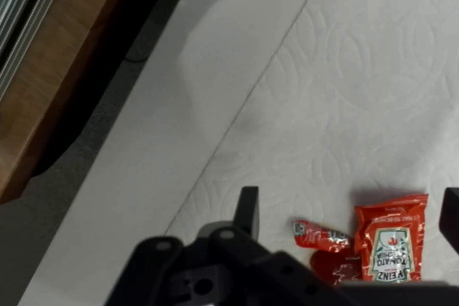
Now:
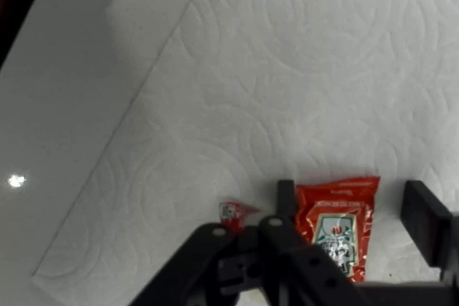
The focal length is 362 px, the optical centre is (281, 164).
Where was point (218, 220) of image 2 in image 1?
[292, 236]
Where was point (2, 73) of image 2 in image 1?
[123, 114]
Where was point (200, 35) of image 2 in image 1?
[283, 82]
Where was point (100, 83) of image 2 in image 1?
[200, 121]
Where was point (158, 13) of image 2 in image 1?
[249, 64]
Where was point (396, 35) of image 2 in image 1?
[451, 79]
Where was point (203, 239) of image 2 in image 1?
on the gripper
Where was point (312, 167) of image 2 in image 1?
[375, 190]
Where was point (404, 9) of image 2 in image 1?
[458, 57]
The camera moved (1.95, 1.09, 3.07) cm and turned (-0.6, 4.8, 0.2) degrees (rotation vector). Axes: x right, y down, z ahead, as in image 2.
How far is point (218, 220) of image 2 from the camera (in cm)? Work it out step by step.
In image 1: (292, 236)
Lens distortion: small
Corrected for the turn = (292, 236) rotated by (0.6, -4.8, -0.2) degrees = (262, 232)
Parallax in x = 262 − 218 = 44 px
Pixels from centre = 262 − 281 = -19 px
Depth = (focal length × move right − pixels from centre × move ahead) ÷ parallax = (362 × 1.95 − (-19) × 3.07) ÷ 44 = (705.9 − (-58.33)) ÷ 44 = 764.23 ÷ 44 = 17.4 cm
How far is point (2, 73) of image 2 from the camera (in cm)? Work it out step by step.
In image 1: (123, 114)
Lens distortion: small
Corrected for the turn = (123, 114) rotated by (0.6, -4.8, -0.2) degrees = (85, 109)
Parallax in x = 85 − 2 = 83 px
Pixels from centre = 85 − 281 = -196 px
Depth = (focal length × move right − pixels from centre × move ahead) ÷ parallax = (362 × 1.95 − (-196) × 3.07) ÷ 83 = (705.9 − (-601.72)) ÷ 83 = 1307.62 ÷ 83 = 15.8 cm
